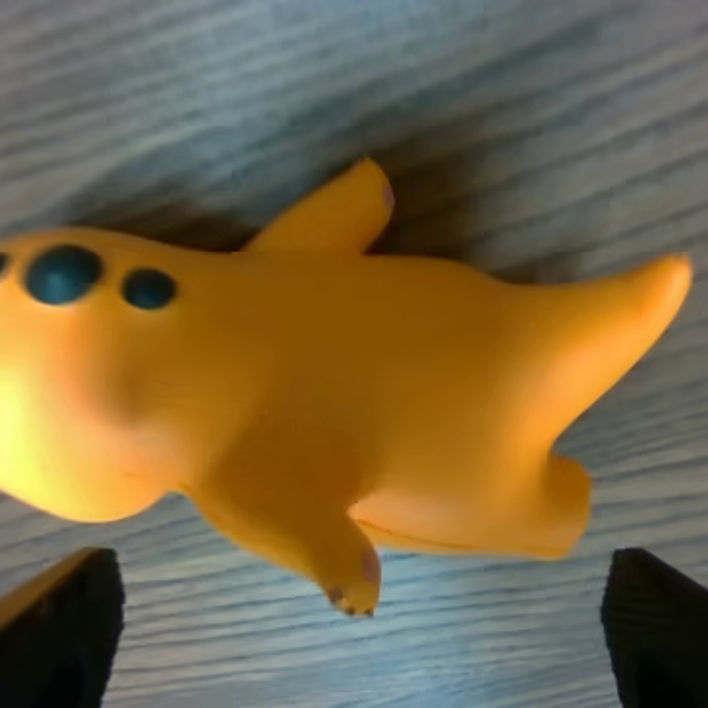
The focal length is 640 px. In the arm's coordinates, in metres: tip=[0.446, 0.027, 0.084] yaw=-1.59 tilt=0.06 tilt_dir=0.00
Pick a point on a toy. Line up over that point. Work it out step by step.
Toy: pixel (339, 390)
Going straight down, the gripper lands at: (351, 576)
Gap right in the picture ≈ -0.002 m
Gap up in the picture ≈ 0.019 m
Picture right, in the arm's axes = (cos(yaw), sin(yaw)) = (cos(-1.59), sin(-1.59)) = (-0.019, -1.000)
Picture up, in the arm's axes = (-sin(yaw), cos(yaw)) = (1.000, -0.019)
Move = gap right · picture right + gap up · picture up = -0.002 · (-0.019, -1.000) + 0.019 · (1.000, -0.019) = (0.019, 0.002) m
New position = tip + move = (0.446, 0.027) + (0.019, 0.002) = (0.465, 0.029) m
Length of the move = √(0.019² + 0.002²) = 0.019 m
Lined up before the move (within 0.02 m)? 0.019 < 0.02, so yes
